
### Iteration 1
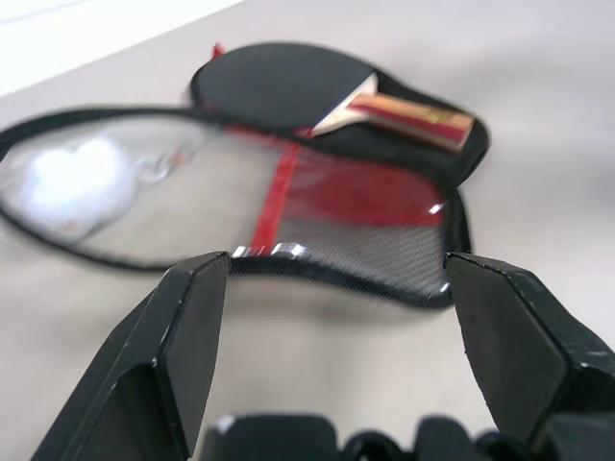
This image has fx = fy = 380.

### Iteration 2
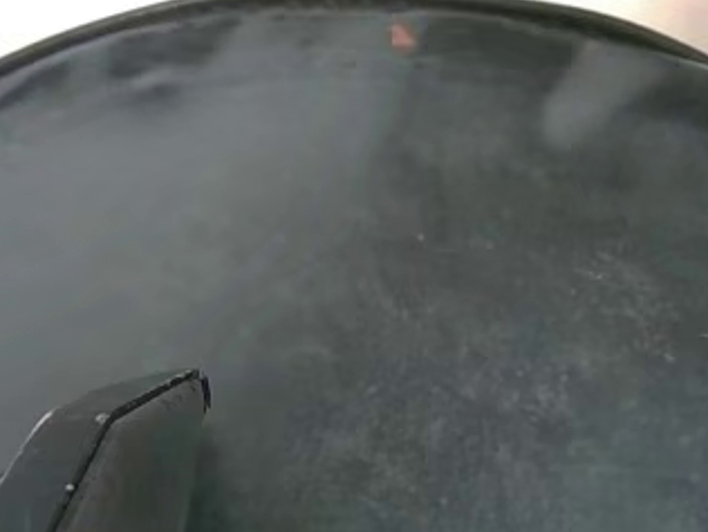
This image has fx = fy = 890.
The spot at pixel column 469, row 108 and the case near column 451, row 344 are 4.5 centimetres apart.
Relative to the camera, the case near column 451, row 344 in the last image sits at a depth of 11.3 centimetres.
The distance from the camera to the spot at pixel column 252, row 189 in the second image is 13.5 centimetres.
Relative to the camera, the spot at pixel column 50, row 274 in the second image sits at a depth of 12.8 centimetres.
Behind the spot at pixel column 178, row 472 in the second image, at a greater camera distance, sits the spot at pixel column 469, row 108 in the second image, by 4.4 centimetres.
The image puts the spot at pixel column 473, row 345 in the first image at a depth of 8.7 centimetres.
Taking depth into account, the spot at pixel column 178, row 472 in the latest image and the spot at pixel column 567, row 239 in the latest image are 6.2 centimetres apart.
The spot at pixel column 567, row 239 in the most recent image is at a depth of 12.3 centimetres.
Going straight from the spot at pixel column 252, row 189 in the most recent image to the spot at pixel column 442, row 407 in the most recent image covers 4.7 centimetres.
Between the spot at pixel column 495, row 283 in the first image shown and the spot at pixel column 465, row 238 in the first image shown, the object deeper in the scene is the spot at pixel column 465, row 238 in the first image shown.
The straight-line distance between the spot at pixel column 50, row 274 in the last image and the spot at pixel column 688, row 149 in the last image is 9.4 centimetres.
